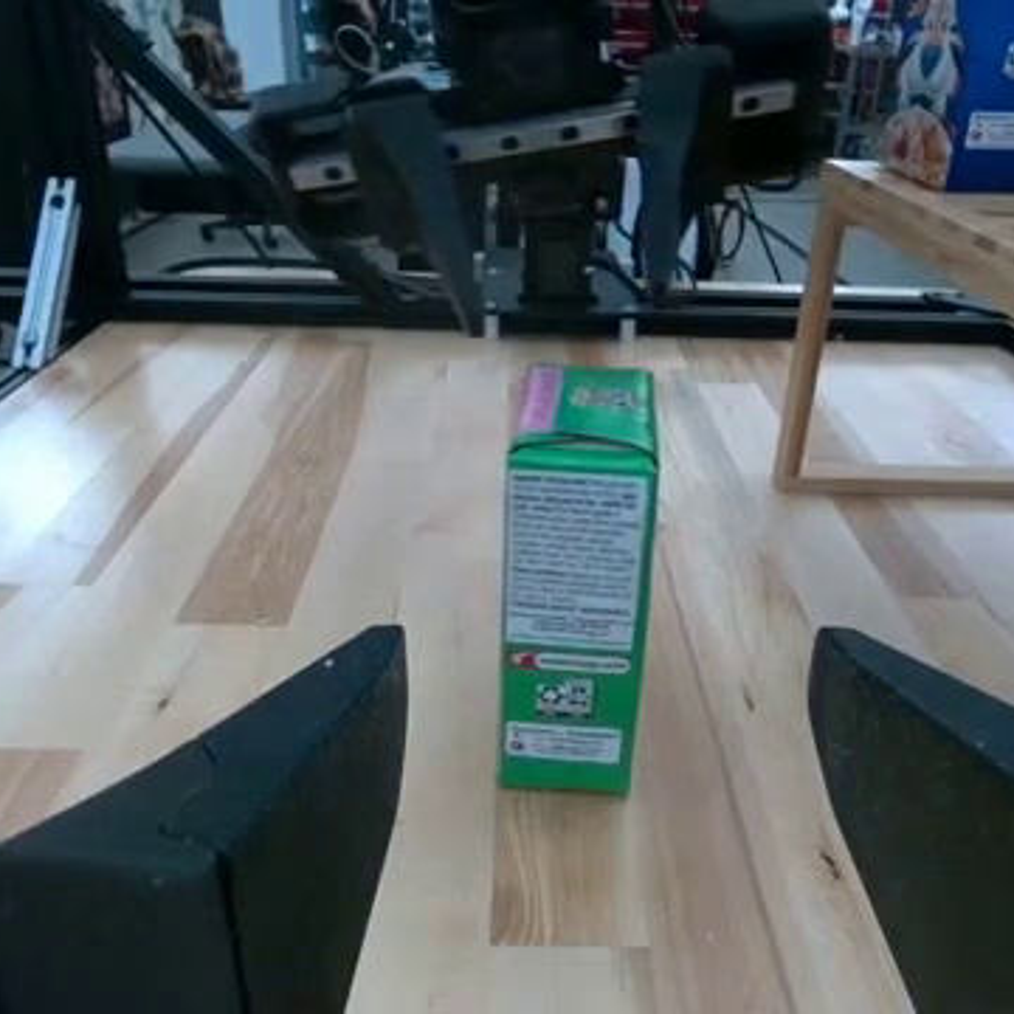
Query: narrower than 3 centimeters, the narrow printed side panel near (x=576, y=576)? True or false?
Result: false
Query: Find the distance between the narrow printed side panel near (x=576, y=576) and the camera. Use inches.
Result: 10.4 inches
